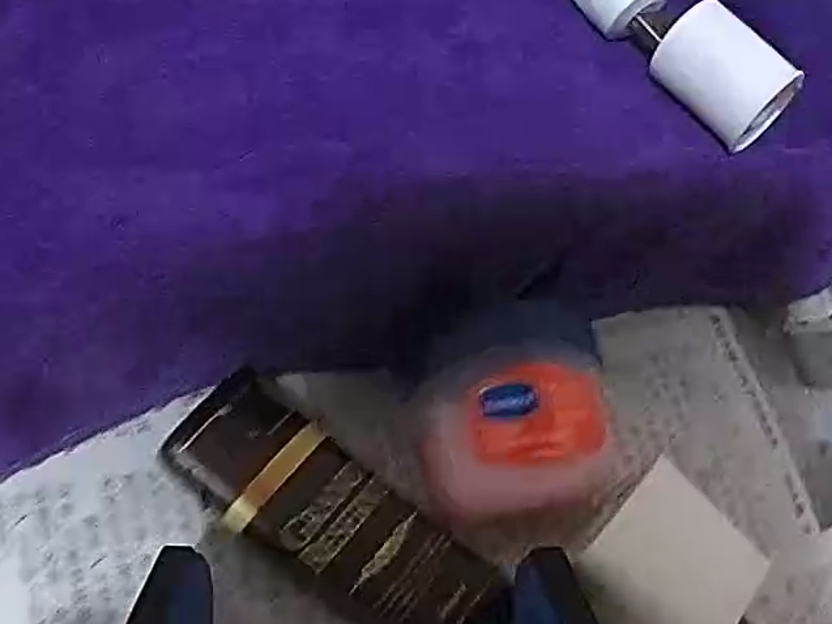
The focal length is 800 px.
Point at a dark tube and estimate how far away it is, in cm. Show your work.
Pixel: (363, 548)
Opposite edges: (331, 610), (414, 503)
Span in the image = sqrt((414 - 331)^2 + (610 - 503)^2) = 135 px
Physical span ≈ 2.2 cm
Depth = focal length * physical span / span in the image = 800 * 2.2 / 135 = 13.0 cm
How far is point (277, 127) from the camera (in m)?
0.17
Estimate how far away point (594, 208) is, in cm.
12.8
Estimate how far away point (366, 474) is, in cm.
13.0
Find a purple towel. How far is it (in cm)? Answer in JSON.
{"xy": [180, 33], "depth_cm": 17.6}
